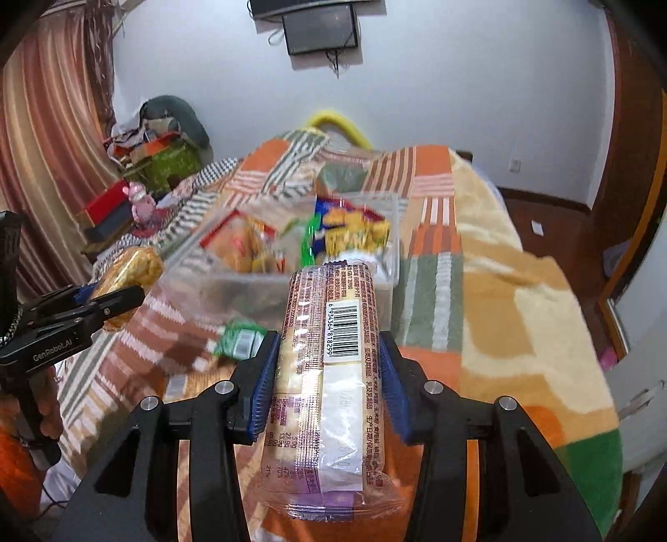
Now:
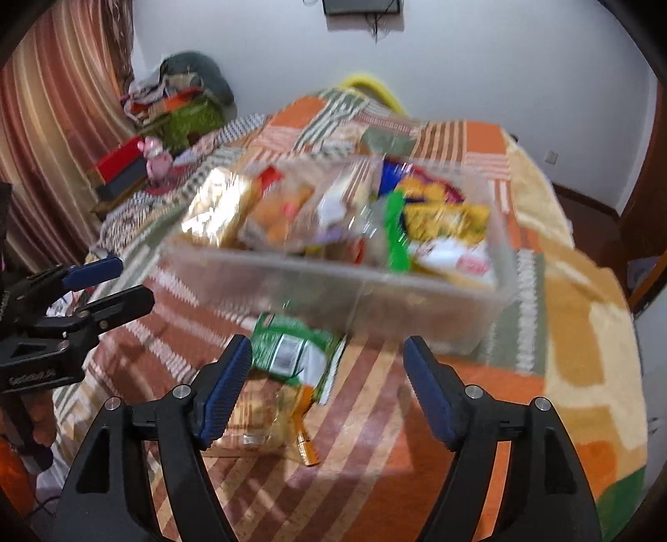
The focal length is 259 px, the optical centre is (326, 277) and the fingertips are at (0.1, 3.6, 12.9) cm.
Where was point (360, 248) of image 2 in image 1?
[282, 262]
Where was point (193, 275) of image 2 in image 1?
[179, 297]
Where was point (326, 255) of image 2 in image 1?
[264, 270]
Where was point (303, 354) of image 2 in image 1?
[255, 342]
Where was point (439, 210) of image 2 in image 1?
[350, 231]
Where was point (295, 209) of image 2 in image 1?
[242, 241]
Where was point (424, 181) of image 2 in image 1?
[346, 211]
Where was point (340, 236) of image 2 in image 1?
[273, 255]
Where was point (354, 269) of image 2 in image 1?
[283, 277]
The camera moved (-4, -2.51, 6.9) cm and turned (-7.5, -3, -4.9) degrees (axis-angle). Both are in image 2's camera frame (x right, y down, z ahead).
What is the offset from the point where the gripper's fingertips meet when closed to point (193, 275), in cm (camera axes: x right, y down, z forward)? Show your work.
Match in image 1: (179, 297)
Lens distortion: large, but it has little effect on this depth
Corrected for the turn = (179, 297) rotated by (7.5, 3, 4.9) degrees = (197, 251)
Parallax in y = 251 - 275 = -24 px
Pixels from centre = 251 - 277 = -26 px
Depth = (focal length * move down - pixels from centre * move ahead) / parallax = (259 * (-2.51) - (-26) * 6.9) / (-24) = (-650.09 - (-179.4)) / (-24) = -470.69 / (-24) = 19.6 cm
Right of the camera ~ -11.1 cm
Down from the camera ~ -0.1 cm
Offset = (right, down, depth) - fingertips = (-11.1, -0.1, 19.6) - (0.1, 3.6, 12.9) = (-11.2, -3.7, 6.7) cm
Between the fingers? no
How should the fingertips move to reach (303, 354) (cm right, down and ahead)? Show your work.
Match in image 1: (255, 342)
Lens distortion: small
Corrected for the turn = (255, 342) rotated by (7.5, 3, 4.9) degrees = (267, 301)
Parallax in y = 301 - 354 = -53 px
Pixels from centre = 301 - 277 = 24 px
Depth = (focal length * move down - pixels from centre * move ahead) / parallax = (259 * (-2.51) - 24 * 6.9) / (-53) = (-650.09 - 165.6) / (-53) = -815.69 / (-53) = 15.4 cm
Right of the camera ~ -1.4 cm
Down from the camera ~ 4.8 cm
Offset = (right, down, depth) - fingertips = (-1.4, 4.8, 15.4) - (0.1, 3.6, 12.9) = (-1.5, 1.2, 2.5) cm
Between the fingers? no
